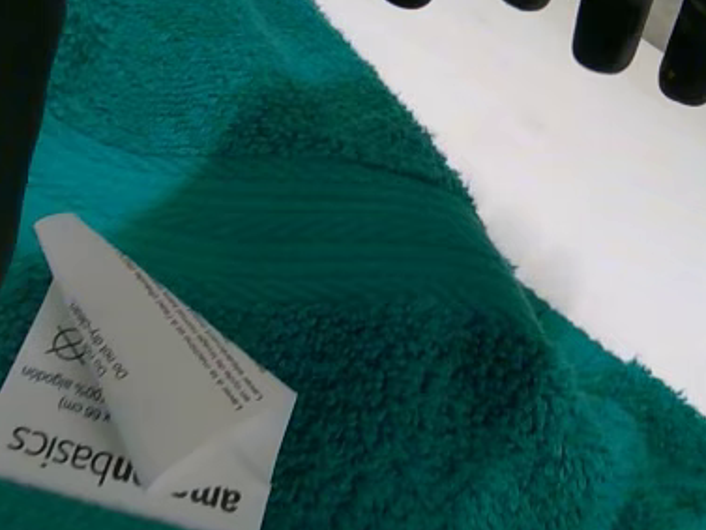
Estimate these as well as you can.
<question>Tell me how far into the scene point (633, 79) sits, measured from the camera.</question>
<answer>approximately 50.3 centimeters</answer>
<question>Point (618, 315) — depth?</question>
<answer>approximately 25.3 centimeters</answer>
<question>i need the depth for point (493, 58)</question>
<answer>approximately 39.4 centimeters</answer>
